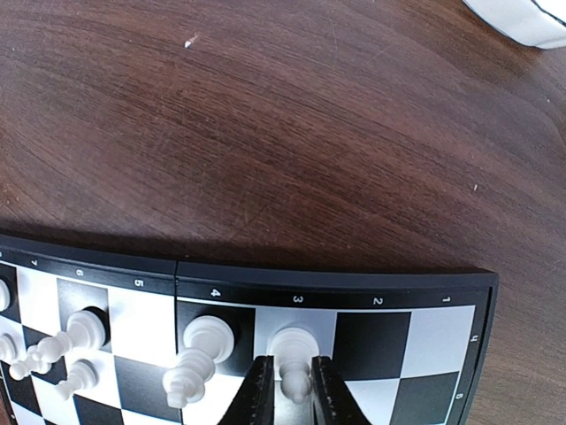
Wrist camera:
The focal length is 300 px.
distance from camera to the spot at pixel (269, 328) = 0.110 meters
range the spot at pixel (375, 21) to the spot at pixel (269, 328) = 0.154 meters
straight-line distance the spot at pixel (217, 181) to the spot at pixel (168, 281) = 0.047 meters
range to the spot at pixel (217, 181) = 0.127 meters
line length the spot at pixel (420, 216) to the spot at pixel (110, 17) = 0.200 meters
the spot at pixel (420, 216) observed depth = 0.128 meters
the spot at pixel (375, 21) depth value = 0.130 meters
